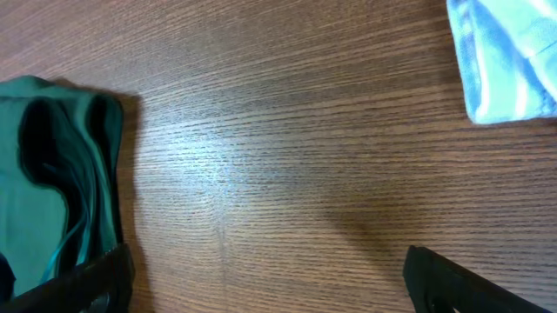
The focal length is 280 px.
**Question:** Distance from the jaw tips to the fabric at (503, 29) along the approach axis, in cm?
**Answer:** 2.6 centimetres

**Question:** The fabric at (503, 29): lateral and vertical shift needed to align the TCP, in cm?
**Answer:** right: 7.2 centimetres, up: 7.1 centimetres

